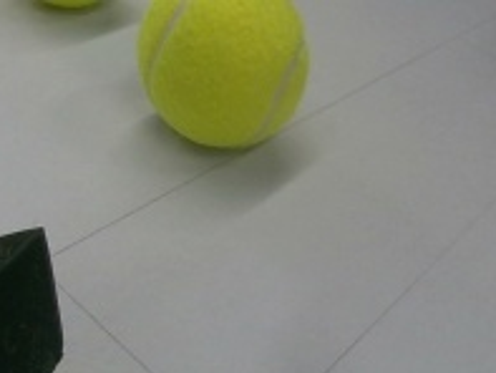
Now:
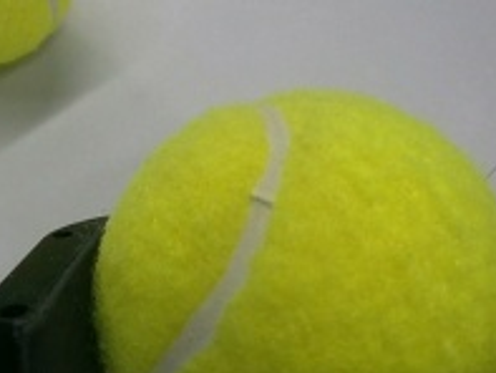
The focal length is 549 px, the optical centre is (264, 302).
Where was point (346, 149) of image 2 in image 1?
out of view
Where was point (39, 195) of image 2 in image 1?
[102, 61]
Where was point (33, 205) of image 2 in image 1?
[99, 65]
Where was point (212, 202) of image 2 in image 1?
out of view
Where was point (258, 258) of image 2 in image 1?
out of view
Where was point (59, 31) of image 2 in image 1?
[113, 0]
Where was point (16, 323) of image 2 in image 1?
on the gripper
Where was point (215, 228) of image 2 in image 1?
out of view
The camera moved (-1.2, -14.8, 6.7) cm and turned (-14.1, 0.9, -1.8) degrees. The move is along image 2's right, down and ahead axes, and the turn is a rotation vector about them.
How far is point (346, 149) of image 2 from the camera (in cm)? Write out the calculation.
Same point in image 1: out of view, so can't triangulate
Estimated depth ≈ 5.9 cm
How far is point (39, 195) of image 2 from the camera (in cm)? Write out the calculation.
Same point in image 1: (102, 61)
Lens distortion: small
Without the rotation = (102, 61) rotated by (14.1, -0.9, 1.8) degrees = (77, -132)
Parallax in y = -132 - 195 = -327 px
Pixels from centre = -132 - 302 = -434 px
Depth = (focal length · move down - pixels from centre · move ahead) / parallax = (549 · (-14.8) - (-434) · 6.7) / (-327) = (-8125.2 - (-2907.8)) / (-327) = -5217.4 / (-327) = 16.0 cm
